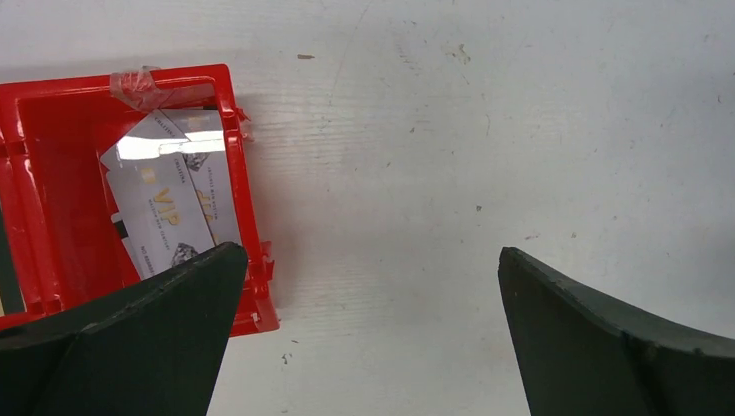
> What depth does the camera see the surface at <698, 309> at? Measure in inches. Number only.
15.9
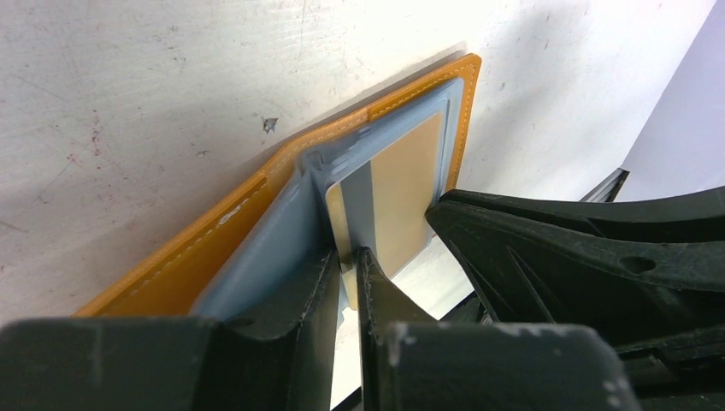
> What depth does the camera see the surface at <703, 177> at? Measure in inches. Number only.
20.8
